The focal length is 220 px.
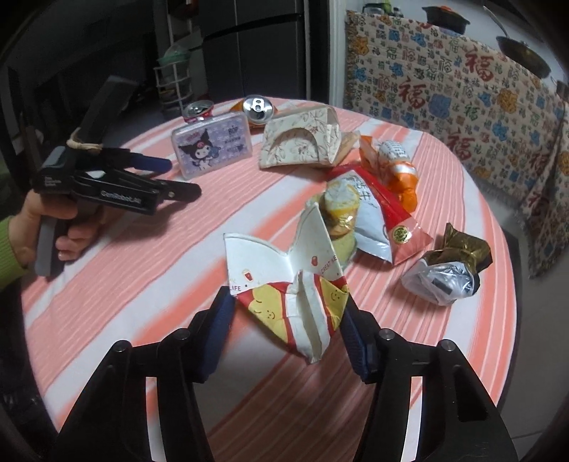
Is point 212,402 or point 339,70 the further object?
point 339,70

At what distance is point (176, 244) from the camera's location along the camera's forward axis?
16.3 centimetres

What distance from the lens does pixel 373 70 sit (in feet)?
2.10

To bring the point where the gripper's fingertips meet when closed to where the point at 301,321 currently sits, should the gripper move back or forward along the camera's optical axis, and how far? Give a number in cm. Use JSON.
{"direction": "back", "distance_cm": 1.9}

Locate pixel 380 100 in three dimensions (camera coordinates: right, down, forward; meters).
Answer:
(0.409, -0.556, 0.715)

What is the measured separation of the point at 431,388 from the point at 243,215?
6.78 inches

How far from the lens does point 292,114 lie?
0.667 ft

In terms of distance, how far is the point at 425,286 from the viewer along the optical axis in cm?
10.2

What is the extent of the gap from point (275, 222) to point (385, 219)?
0.08m

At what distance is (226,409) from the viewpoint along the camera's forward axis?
8.5 cm

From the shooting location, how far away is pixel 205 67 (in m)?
1.12

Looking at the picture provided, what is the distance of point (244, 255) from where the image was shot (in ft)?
0.42

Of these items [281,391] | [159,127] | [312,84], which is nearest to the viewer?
[281,391]

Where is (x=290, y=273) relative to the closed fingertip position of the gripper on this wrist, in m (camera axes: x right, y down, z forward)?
(0.005, -0.012, 0.005)

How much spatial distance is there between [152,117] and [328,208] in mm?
2584

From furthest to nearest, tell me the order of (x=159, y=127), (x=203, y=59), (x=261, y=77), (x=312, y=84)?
(x=203, y=59) > (x=261, y=77) > (x=312, y=84) > (x=159, y=127)

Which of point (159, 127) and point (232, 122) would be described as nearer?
point (232, 122)

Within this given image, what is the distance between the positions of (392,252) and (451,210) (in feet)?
0.37

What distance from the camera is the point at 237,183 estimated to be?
0.21 m

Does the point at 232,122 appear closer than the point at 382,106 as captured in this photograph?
Yes

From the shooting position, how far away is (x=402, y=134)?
0.30 meters

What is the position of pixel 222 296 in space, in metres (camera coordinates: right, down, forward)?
(-0.031, 0.033, 0.109)

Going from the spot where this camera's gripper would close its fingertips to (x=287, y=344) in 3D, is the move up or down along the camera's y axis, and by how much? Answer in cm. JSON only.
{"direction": "down", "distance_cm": 2.3}

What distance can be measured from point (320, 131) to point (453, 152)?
2.691ft

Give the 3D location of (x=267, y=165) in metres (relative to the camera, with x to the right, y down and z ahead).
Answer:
(-0.014, -0.071, 0.218)

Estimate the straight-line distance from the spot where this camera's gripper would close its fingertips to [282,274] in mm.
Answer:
13

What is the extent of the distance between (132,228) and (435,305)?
26.4cm
